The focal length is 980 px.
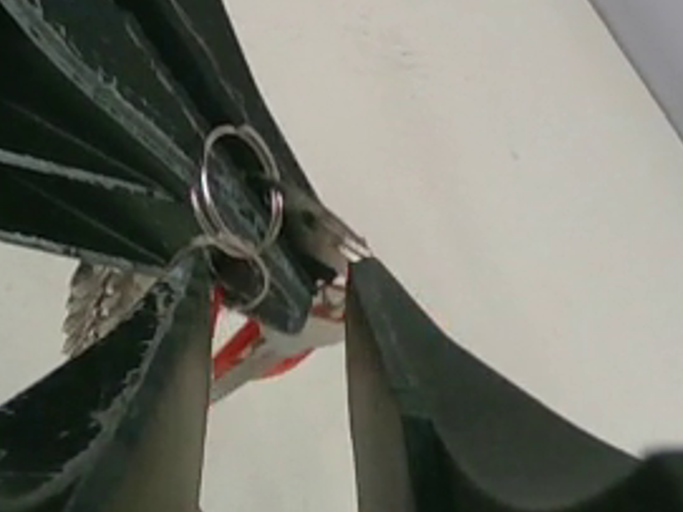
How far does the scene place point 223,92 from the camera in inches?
6.94

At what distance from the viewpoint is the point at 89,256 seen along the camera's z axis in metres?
0.19

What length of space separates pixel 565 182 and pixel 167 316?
56.4 cm

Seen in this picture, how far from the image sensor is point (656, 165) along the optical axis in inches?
28.05

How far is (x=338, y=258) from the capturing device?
7.47 inches

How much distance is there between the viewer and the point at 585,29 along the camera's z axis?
0.79m

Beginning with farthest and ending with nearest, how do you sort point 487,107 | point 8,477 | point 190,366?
point 487,107
point 190,366
point 8,477

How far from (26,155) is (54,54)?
0.03 m

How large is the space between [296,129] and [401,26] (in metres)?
0.15

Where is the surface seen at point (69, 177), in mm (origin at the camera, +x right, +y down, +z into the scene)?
(-50, -14, 177)

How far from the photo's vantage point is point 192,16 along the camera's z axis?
17.1cm

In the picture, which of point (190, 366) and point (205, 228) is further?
point (205, 228)

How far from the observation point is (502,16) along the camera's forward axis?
742 millimetres

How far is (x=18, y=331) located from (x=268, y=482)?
125 mm

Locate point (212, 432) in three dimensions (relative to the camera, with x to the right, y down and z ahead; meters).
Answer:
(-0.056, 0.076, 0.432)

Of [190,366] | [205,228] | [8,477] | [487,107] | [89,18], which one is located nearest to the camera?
[8,477]

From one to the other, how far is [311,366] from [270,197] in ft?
0.98

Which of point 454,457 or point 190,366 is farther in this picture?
point 190,366

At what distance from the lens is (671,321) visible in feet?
2.02

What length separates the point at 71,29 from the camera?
0.15m

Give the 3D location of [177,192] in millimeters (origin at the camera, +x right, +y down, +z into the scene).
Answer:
(-29, -11, 173)
